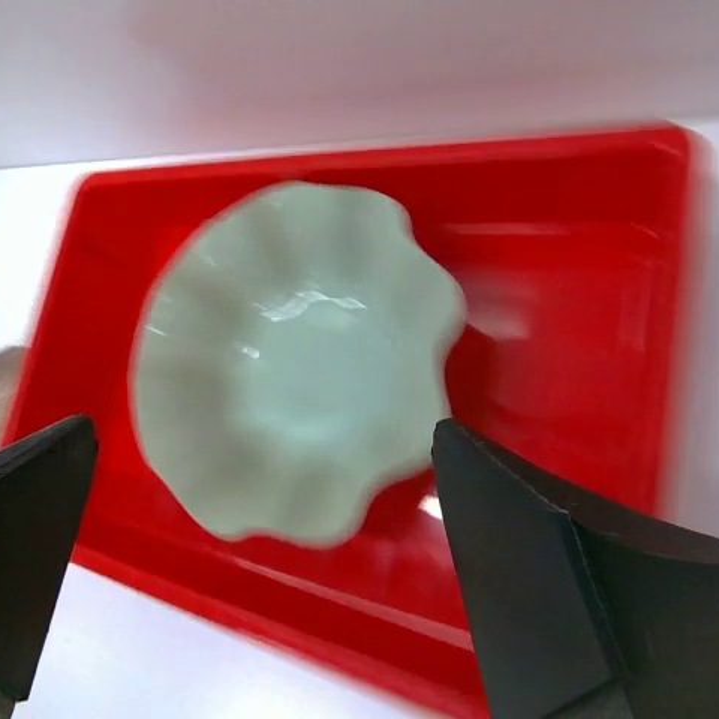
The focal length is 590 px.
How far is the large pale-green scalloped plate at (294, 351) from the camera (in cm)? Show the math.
Actual size ≈ 21.6 cm
Opposite edges: (267, 534), (323, 185)
Size in the image = √((323 − 267)² + (534 − 185)²) = 353 px
Distance from the camera = focal length × actual size / size in the image = 590 × 21.6 / 353 = 36.1 cm
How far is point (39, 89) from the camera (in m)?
0.482
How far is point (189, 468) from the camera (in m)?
0.378
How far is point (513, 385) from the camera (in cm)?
34.9
